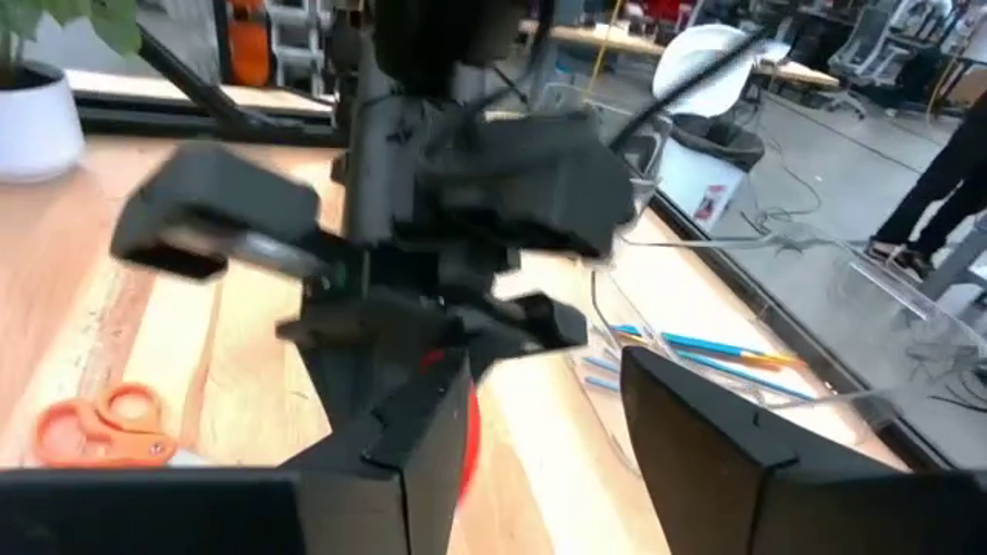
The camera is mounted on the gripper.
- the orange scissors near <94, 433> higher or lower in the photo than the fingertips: lower
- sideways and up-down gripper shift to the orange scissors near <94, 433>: 0.235 m to the left / 0.122 m down
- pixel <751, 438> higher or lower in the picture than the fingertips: lower
